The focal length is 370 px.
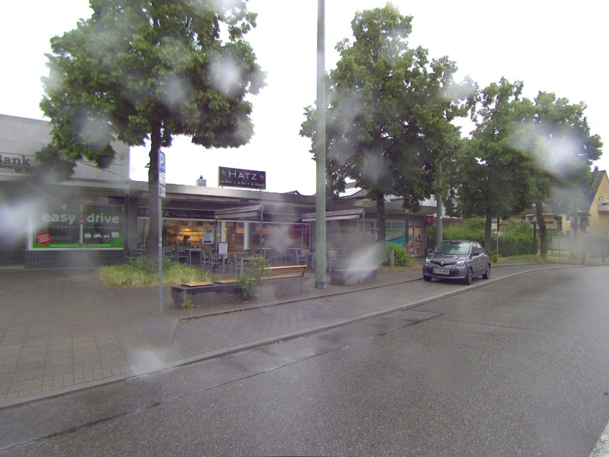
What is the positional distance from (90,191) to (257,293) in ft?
40.9

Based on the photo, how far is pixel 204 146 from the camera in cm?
1646

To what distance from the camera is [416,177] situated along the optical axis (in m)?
20.0

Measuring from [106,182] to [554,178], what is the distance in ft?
99.9

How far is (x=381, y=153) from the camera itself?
63.1ft

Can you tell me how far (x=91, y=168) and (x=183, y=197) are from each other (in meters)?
4.45

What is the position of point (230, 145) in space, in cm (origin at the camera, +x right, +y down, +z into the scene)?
(-266, -286, 1347)

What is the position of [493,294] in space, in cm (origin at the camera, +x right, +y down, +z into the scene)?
(533, 178, 1065)

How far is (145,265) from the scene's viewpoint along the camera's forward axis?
13222 millimetres

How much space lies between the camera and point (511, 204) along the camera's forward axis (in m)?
29.0

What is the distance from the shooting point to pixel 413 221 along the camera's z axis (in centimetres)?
3000

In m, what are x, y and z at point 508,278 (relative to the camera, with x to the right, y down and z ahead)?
(7.95, 1.87, 14.75)

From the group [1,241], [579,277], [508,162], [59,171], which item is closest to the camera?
[579,277]

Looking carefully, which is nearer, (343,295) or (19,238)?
(343,295)

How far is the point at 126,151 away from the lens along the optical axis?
59.4 ft

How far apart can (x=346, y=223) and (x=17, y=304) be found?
2048cm

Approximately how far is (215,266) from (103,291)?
21.9 ft

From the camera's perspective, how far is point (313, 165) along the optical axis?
38.5 ft

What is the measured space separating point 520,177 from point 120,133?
21773 millimetres

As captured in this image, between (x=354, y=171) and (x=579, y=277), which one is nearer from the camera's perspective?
(x=579, y=277)

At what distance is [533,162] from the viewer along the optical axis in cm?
2278

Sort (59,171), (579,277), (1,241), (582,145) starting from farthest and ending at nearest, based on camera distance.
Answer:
(582,145) → (1,241) → (59,171) → (579,277)
